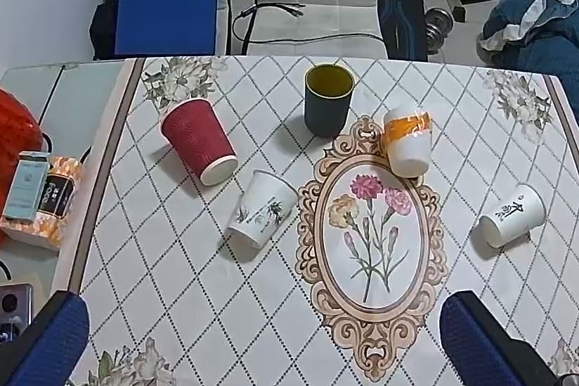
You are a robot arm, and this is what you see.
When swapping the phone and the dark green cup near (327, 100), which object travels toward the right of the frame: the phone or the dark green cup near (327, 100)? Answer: The phone
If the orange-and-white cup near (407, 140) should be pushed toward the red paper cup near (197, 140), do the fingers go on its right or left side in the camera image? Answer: Right
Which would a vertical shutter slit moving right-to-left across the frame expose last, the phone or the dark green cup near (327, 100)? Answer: The phone
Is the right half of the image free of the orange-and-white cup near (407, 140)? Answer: No
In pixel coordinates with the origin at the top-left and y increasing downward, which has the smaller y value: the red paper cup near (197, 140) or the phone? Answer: The red paper cup
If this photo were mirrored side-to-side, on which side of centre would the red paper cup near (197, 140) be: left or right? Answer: Right
